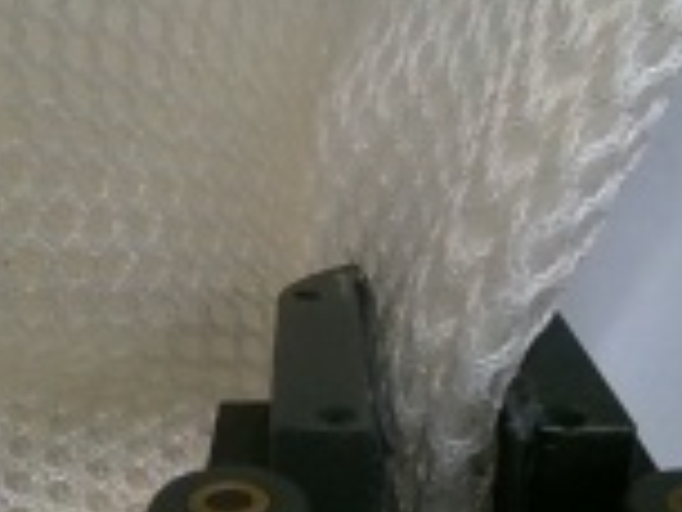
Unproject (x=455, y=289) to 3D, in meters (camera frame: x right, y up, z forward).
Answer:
(0.011, -0.003, 0.093)

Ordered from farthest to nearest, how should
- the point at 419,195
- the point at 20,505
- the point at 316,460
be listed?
the point at 20,505, the point at 419,195, the point at 316,460

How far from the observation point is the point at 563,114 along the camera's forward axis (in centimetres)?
8.8

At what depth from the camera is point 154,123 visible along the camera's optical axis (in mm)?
166

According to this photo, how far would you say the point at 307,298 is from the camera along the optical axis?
115 mm

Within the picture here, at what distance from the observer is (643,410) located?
14.8 centimetres

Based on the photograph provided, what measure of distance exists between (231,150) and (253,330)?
0.105 ft

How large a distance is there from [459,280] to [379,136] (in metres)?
0.040

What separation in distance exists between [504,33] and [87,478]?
112 mm

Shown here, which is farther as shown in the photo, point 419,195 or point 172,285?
point 172,285

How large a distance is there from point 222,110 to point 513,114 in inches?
3.29

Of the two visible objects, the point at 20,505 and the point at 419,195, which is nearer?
the point at 419,195

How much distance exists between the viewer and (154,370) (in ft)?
0.573

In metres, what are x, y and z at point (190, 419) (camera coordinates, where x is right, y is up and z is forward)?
(-0.027, -0.030, 0.174)

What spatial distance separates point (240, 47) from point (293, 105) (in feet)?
0.043

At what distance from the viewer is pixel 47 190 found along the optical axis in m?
0.163

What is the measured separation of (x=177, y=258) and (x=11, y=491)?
0.166 feet

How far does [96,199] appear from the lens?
0.167m

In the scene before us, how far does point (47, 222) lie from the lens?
0.540ft

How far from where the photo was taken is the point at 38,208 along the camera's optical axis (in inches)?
6.44

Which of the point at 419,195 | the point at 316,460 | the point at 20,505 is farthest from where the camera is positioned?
the point at 20,505

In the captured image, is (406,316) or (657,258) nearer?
(406,316)

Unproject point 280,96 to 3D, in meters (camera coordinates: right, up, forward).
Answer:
(-0.010, 0.027, 0.166)
